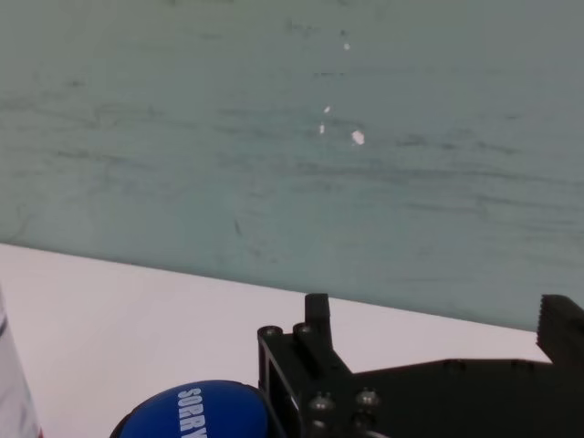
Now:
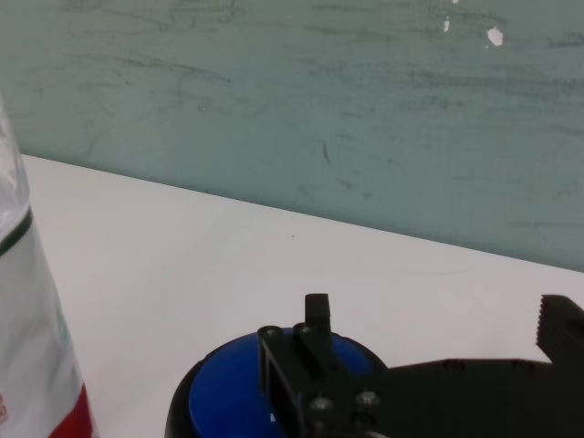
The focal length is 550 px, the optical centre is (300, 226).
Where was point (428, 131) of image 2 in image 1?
[317, 209]
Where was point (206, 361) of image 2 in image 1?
[133, 413]
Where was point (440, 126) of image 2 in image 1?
[325, 204]
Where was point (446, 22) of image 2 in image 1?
[321, 126]
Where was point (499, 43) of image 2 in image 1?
[362, 142]
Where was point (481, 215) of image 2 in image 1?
[364, 274]
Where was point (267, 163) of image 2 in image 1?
[188, 237]
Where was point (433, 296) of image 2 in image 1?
hidden
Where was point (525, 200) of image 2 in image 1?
[395, 261]
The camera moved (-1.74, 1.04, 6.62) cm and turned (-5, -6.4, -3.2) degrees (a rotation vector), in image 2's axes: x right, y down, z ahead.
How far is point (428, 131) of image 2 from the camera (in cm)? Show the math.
Match in image 1: (317, 209)
Lens distortion: small
Corrected for the turn = (317, 209) rotated by (5, 6.4, 3.2) degrees = (382, 163)
Disparity in x = 382 - 428 = -46 px
Pixels from centre = 382 - 300 = 82 px
Depth = (focal length × move right - pixels from centre × move ahead) / disparity = (550 × (-1.74) - 82 × 6.62) / (-46) = (-957 - 542.84) / (-46) = -1499.84 / (-46) = 32.6 cm
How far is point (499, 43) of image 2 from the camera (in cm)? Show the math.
Match in image 1: (362, 142)
Lens distortion: small
Corrected for the turn = (362, 142) rotated by (5, 6.4, 3.2) degrees = (433, 95)
Disparity in x = 433 - 499 = -66 px
Pixels from centre = 433 - 300 = 133 px
Depth = (focal length × move right - pixels from centre × move ahead) / disparity = (550 × (-1.74) - 133 × 6.62) / (-66) = (-957 - 880.46) / (-66) = -1837.46 / (-66) = 27.8 cm
